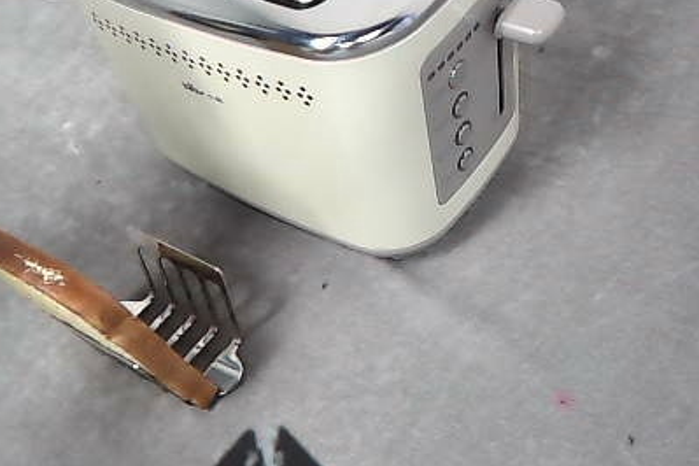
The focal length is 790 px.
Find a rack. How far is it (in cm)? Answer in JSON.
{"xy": [186, 319], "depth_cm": 51.4}
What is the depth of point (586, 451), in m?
0.404
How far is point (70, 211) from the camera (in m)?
0.601
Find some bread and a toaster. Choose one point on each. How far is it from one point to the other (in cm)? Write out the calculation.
Bread: pixel (86, 312), depth ≈ 37.3 cm
Toaster: pixel (305, 109), depth ≈ 39.6 cm
Offset in the image plane ≈ 14.6 cm
Depth offset = 39.6 − 37.3 = 2.3 cm
Total distance = √(offset in the image plane² + depth offset²) = √(14.6² + 2.3²) = 14.8 cm
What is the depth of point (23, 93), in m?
0.699
